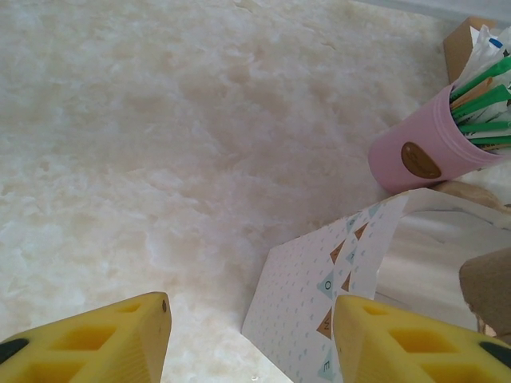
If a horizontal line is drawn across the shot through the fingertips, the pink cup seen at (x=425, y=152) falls above it.
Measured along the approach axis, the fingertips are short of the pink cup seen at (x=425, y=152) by 293 millimeters.
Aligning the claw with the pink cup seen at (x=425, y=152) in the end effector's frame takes 208 millimeters to the right and 48 millimeters down.
